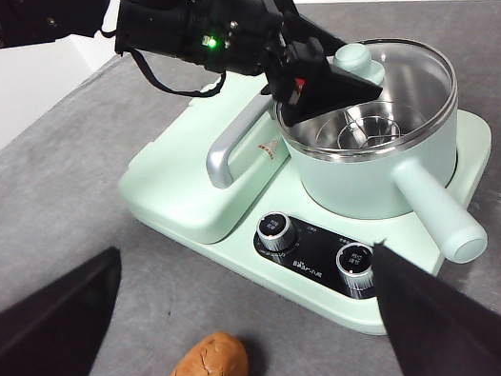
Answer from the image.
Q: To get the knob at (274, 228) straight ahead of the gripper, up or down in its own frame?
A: Down.
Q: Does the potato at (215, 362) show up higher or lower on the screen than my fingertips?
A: Lower.
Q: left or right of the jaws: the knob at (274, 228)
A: Right.
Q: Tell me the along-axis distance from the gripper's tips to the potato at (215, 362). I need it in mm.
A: Around 171 mm.
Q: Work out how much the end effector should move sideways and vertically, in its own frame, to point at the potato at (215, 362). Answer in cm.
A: Left by 2.6 cm; down by 22.1 cm.
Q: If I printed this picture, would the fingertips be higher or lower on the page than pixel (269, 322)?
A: Higher.
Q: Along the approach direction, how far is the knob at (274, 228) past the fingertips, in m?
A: Around 0.245 m.
